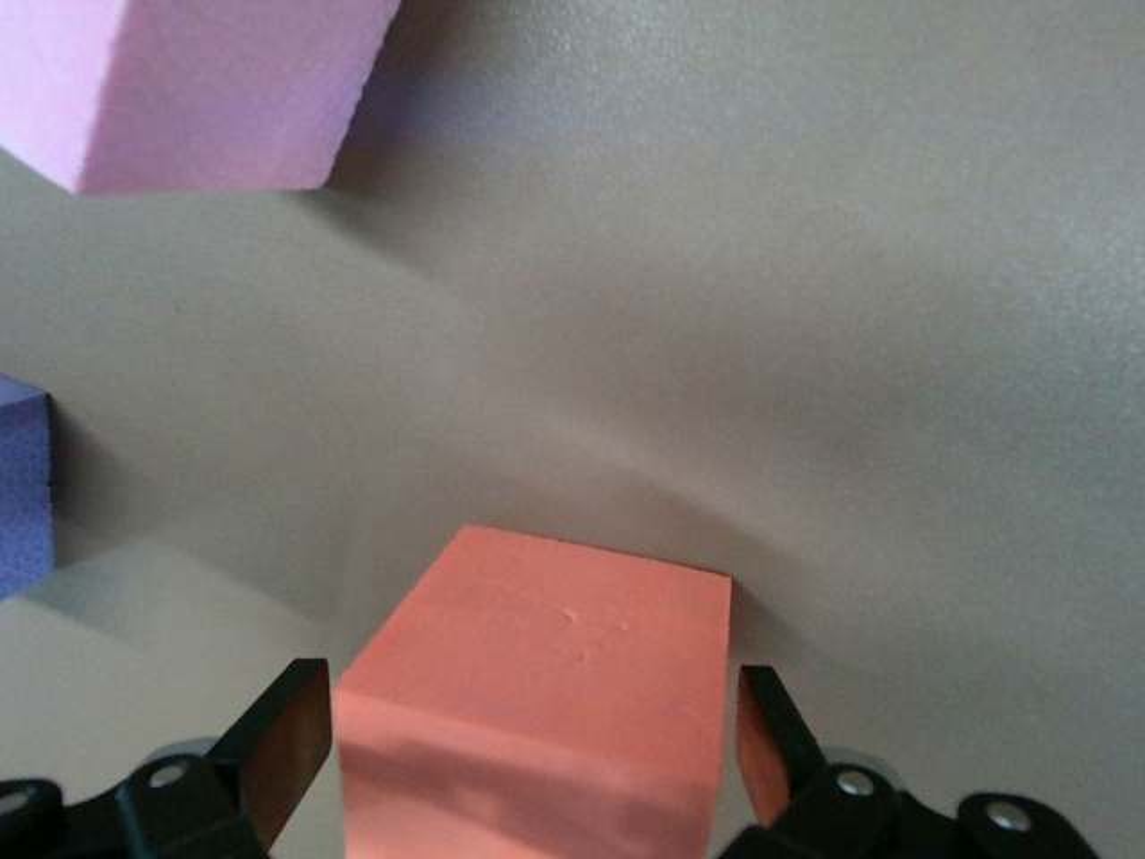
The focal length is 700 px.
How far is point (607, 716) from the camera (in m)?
0.109
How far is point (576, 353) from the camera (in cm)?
14.2
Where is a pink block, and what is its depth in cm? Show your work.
Position in the image: (530, 711)
Opposite edges: (335, 692), (723, 692)
Apparent size = 723 - 335 = 388 px
True size ~ 6.3 cm
Distance = focal length * true size / apparent size = 700 * 6.3 / 388 = 11.4 cm
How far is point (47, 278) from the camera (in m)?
0.164
